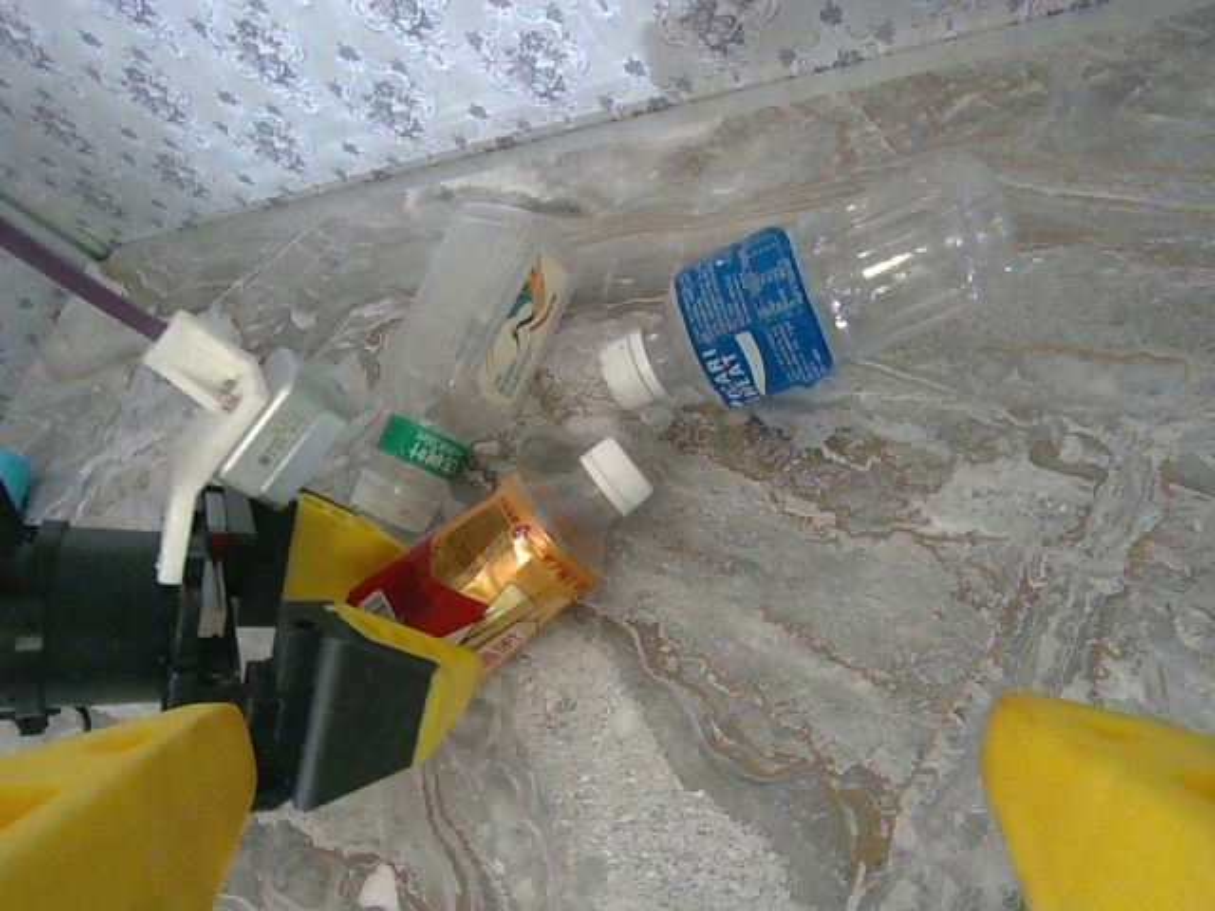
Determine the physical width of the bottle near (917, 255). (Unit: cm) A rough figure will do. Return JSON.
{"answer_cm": 6}
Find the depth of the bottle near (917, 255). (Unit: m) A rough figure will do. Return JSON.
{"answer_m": 0.27}
